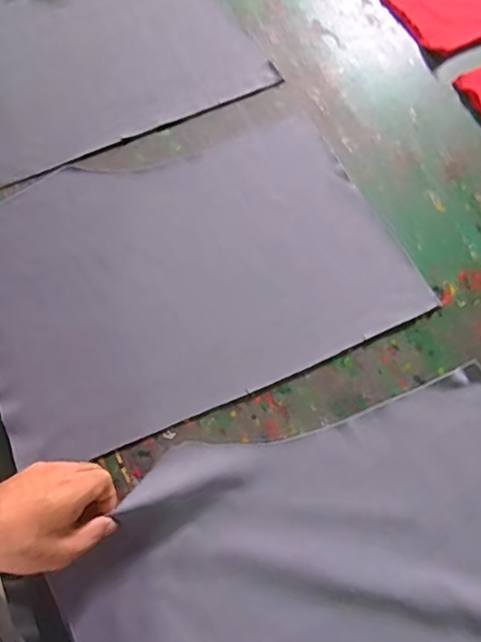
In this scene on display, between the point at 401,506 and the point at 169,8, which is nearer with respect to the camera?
the point at 401,506

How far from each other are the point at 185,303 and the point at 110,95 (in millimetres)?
320

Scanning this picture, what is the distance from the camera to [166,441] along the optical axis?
577 mm

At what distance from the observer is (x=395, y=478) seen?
565mm

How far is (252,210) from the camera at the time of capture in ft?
2.236

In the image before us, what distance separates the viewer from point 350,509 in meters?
0.554

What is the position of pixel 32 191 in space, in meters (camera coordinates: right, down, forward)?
(-0.268, -0.165, 0.693)

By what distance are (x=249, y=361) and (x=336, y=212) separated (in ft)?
0.716

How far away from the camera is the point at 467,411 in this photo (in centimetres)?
59.1

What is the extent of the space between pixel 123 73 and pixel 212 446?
518 millimetres

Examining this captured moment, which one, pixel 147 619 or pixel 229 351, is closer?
pixel 147 619

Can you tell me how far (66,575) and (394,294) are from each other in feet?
1.456

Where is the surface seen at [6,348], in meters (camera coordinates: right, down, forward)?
(-0.264, 0.031, 0.612)

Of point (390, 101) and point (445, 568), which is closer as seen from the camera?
point (445, 568)

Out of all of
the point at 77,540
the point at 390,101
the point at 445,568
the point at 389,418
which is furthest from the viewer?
the point at 390,101

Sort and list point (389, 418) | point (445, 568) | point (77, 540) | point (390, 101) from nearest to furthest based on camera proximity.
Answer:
point (77, 540), point (445, 568), point (389, 418), point (390, 101)

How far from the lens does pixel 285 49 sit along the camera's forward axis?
78.7cm

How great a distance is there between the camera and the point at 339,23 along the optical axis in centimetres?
80.9

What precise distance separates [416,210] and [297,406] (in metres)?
0.285

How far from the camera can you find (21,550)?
435 millimetres

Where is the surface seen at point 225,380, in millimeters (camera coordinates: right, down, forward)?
(-19, 63, 601)

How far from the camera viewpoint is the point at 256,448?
0.575m

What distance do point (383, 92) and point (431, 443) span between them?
1.527ft
